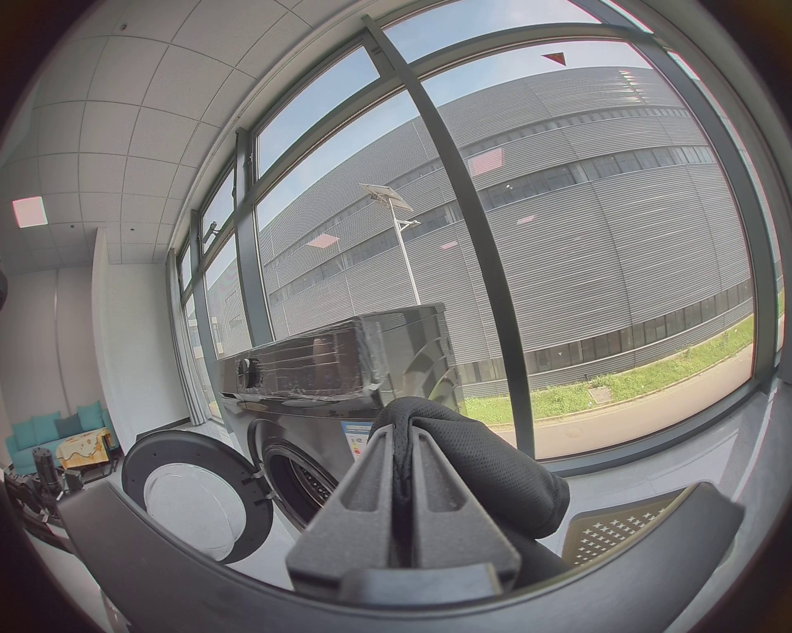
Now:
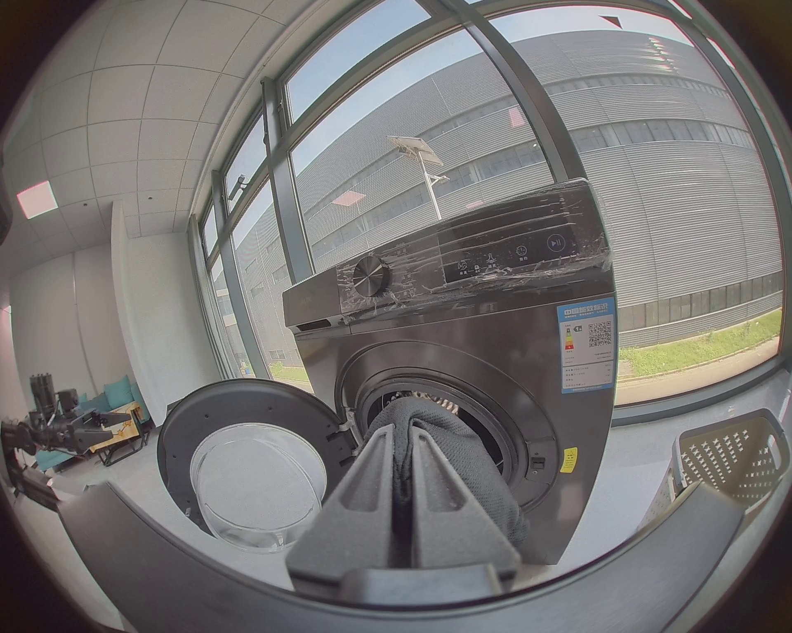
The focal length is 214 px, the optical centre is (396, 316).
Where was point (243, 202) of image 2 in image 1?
[215, 246]
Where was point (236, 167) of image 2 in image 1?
[212, 209]
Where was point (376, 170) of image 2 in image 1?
[320, 234]
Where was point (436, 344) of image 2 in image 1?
[286, 428]
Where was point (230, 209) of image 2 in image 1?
[204, 250]
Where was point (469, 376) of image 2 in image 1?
[309, 454]
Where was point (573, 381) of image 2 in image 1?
hidden
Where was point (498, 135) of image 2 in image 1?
[421, 202]
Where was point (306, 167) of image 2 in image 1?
[267, 222]
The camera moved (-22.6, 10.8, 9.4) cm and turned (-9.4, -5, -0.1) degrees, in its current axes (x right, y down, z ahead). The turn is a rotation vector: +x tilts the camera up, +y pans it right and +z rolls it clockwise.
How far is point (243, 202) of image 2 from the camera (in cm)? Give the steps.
In image 1: (215, 246)
Lens distortion: too large to triangulate
Depth by eye ≈ 171.4 cm
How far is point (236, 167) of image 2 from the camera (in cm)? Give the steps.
In image 1: (212, 209)
Lens distortion: too large to triangulate
Depth by eye ≈ 173.6 cm
